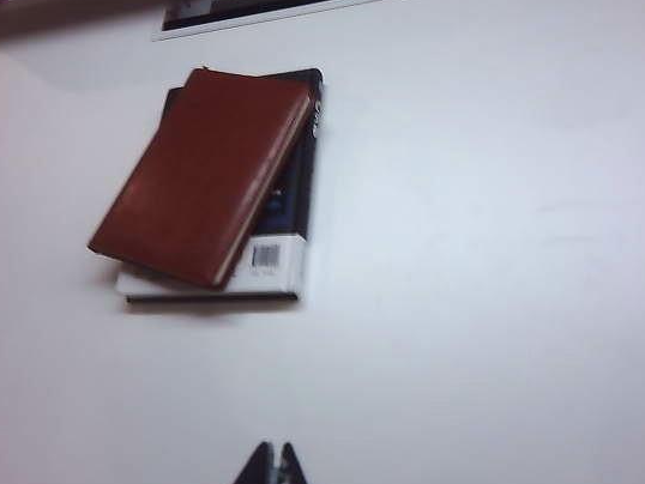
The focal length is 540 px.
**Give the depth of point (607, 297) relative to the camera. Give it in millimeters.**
approximately 405 millimeters

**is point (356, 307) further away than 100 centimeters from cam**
no

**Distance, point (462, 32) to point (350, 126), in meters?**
approximately 0.150 meters

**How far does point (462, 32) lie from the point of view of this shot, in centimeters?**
approximately 55.2 centimeters

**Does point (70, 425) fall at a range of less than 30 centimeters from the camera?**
no

